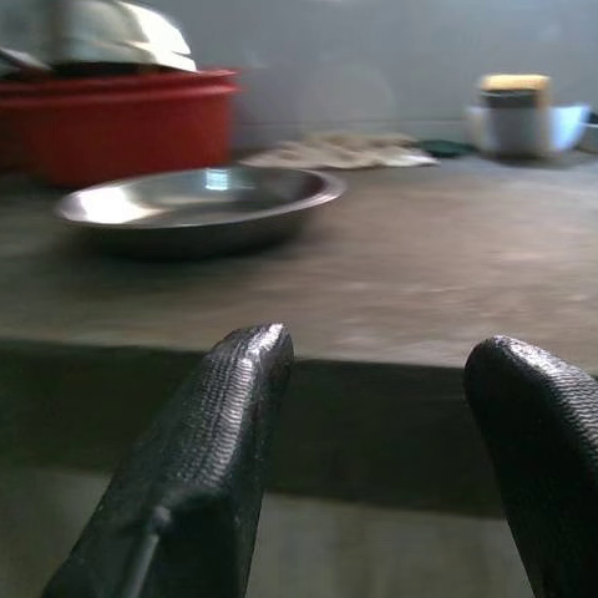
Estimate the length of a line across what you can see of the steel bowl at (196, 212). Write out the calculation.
Real size ≈ 16.0 cm
Edges: (76, 228), (338, 195)
Size in pixels = √((338 − 76)² + (228 − 195)²) = 264 px
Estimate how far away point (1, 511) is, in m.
0.284
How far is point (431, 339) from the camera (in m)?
0.206
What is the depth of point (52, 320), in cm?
23.8
